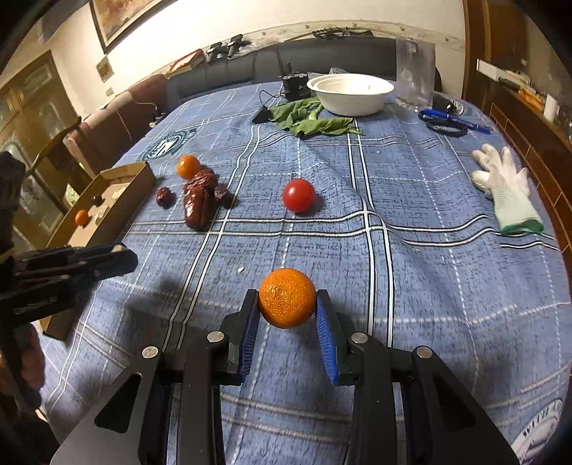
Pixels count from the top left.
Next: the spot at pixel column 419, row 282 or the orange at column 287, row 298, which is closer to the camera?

orange at column 287, row 298

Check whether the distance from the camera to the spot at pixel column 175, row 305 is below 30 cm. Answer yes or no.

yes

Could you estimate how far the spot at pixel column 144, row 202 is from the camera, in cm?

27.3

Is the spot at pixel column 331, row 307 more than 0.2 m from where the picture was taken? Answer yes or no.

no

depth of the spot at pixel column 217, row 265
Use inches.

7.2

